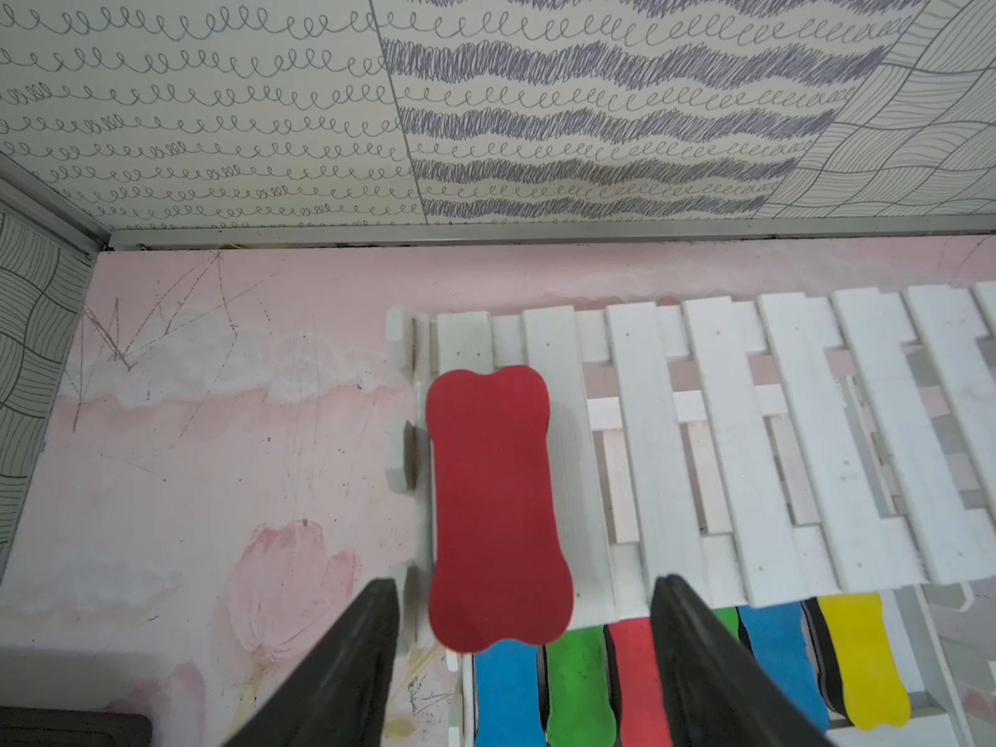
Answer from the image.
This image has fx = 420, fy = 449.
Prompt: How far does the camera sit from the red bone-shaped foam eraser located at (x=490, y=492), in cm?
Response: Approximately 11.7 cm.

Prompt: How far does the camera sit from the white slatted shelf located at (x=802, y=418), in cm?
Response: Approximately 14.9 cm.

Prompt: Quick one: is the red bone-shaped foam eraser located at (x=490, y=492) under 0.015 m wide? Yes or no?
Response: no

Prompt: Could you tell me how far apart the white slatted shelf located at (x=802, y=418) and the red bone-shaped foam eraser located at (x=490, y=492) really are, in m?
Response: I get 0.114 m.

